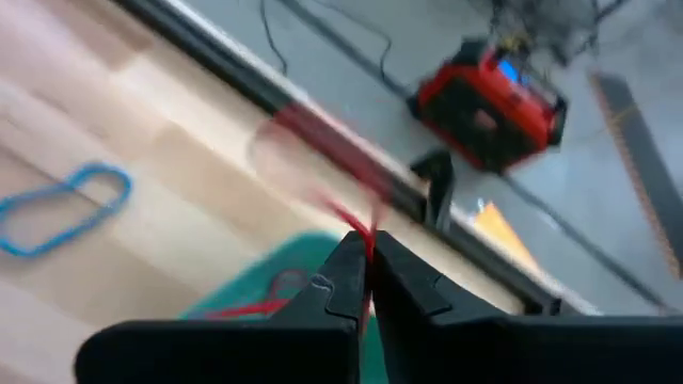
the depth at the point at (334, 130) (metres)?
The camera is 0.293m from the point at (334, 130).
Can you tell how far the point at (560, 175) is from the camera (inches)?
Looks like 73.9in.
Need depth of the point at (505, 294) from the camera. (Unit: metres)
The camera is 0.317m from the point at (505, 294).
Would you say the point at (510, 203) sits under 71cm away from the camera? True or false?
false
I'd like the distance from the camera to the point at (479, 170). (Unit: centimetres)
About 157.3cm from the camera.
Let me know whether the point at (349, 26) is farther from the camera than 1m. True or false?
true
